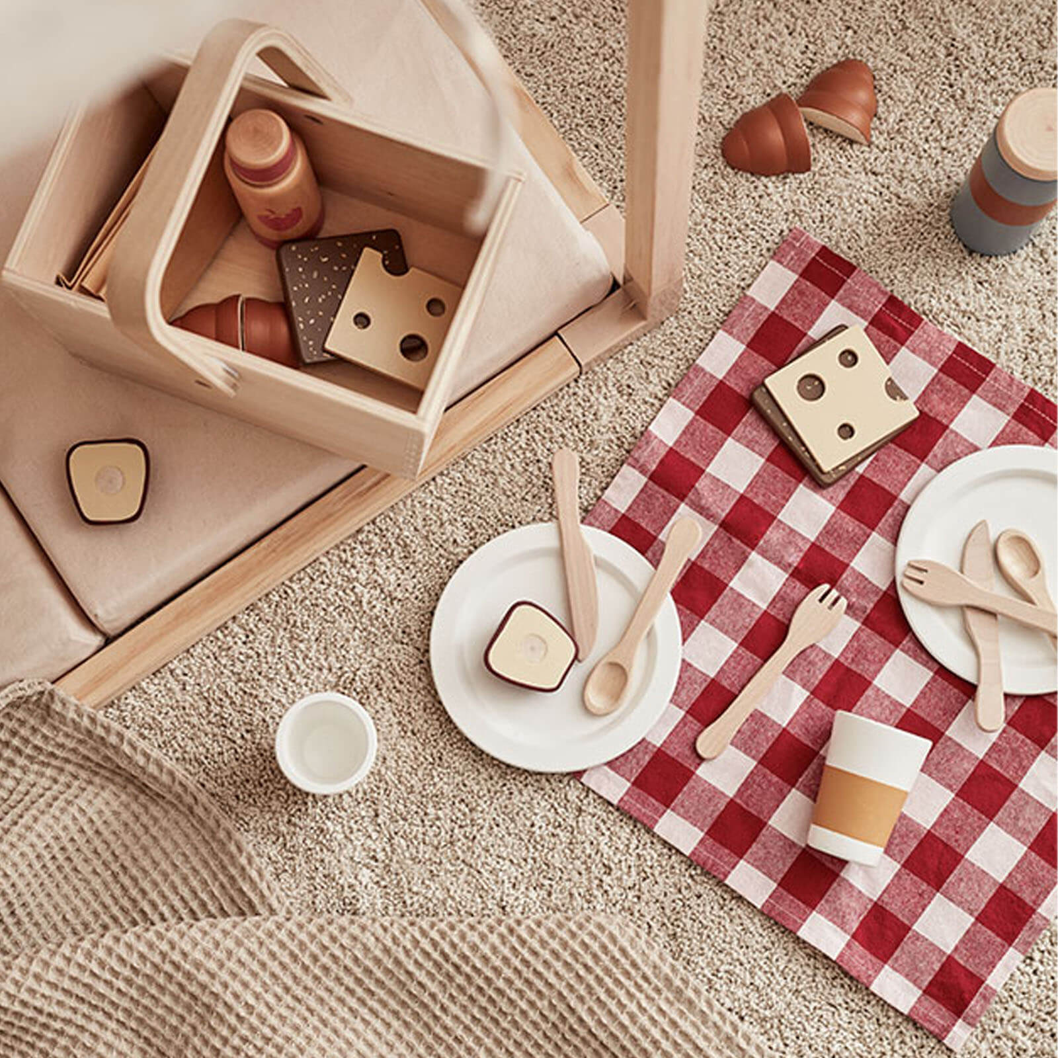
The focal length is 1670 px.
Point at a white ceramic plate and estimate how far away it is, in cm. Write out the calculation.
Location: (561, 709)
Edge pixels: (461, 565), (637, 740)
Span in pixels = sqrt((637 - 461)^2 + (740 - 565)^2) = 248 px
True span ≈ 14.6 cm
Distance = focal length * true span / span in pixels = 1670 * 14.6 / 248 = 98.3 cm
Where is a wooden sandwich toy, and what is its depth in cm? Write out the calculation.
Location: (835, 403)
Edge pixels: (777, 433), (890, 375)
Span in pixels = sqrt((890 - 777)^2 + (433 - 375)^2) = 127 px
True span ≈ 7.5 cm
Distance = focal length * true span / span in pixels = 1670 * 7.5 / 127 = 98.6 cm
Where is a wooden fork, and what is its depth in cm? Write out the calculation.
Location: (762, 682)
Edge pixels: (701, 756), (836, 592)
Span in pixels = sqrt((836 - 701)^2 + (756 - 592)^2) = 212 px
True span ≈ 12.5 cm
Distance = focal length * true span / span in pixels = 1670 * 12.5 / 212 = 98.5 cm
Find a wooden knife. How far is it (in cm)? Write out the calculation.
Location: (983, 632)
Edge pixels: (976, 524), (992, 729)
Span in pixels = sqrt((992 - 976)^2 + (729 - 524)^2) = 206 px
True span ≈ 12.1 cm
Distance = focal length * true span / span in pixels = 1670 * 12.1 / 206 = 98.1 cm
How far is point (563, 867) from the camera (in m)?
0.986
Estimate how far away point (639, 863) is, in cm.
98.5
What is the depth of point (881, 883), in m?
0.978
